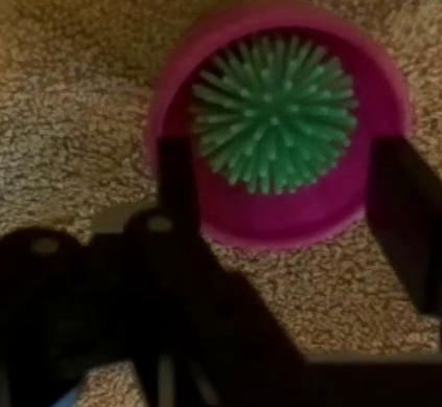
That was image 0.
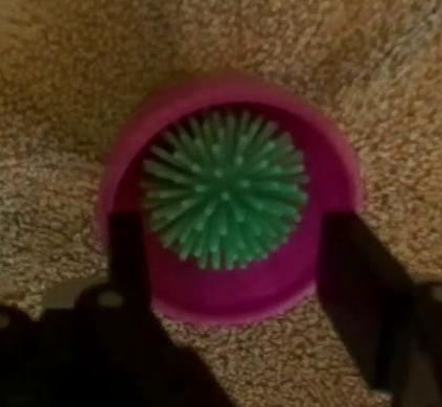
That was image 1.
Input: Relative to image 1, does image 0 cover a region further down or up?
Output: Down.
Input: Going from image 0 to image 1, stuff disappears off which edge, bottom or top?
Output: Bottom.
